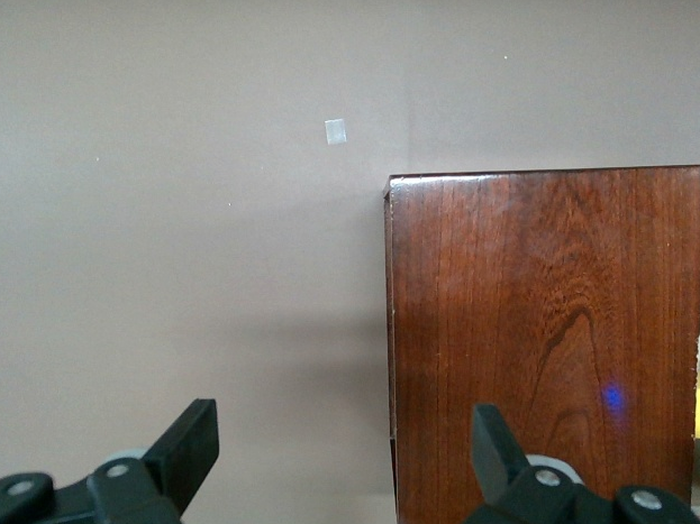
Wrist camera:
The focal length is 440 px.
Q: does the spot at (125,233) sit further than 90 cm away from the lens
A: no
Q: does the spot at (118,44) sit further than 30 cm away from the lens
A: yes
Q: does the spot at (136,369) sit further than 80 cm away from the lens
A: no
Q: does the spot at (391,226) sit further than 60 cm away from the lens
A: no
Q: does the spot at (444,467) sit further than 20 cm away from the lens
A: yes
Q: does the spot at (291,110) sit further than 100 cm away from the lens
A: no
